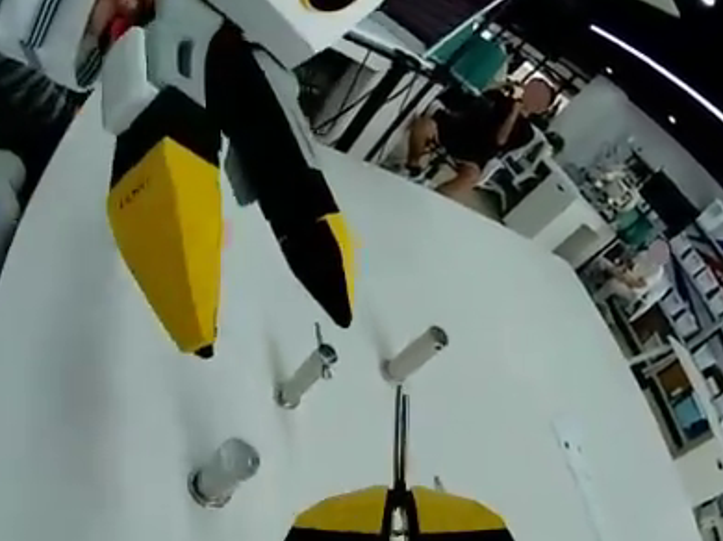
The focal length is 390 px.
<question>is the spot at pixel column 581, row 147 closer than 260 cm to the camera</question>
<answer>no</answer>
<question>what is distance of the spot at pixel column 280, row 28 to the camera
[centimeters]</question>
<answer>Around 14.3 cm.</answer>
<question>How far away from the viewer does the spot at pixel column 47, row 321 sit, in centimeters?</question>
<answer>18.7 cm.</answer>
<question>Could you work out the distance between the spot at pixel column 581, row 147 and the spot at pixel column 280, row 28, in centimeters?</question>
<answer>Just about 605.5 cm.</answer>
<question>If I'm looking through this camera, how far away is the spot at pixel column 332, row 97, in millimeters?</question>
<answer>It's roughly 2252 mm from the lens.</answer>
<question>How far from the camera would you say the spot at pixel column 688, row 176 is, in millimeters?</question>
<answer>Estimated at 3962 mm.</answer>
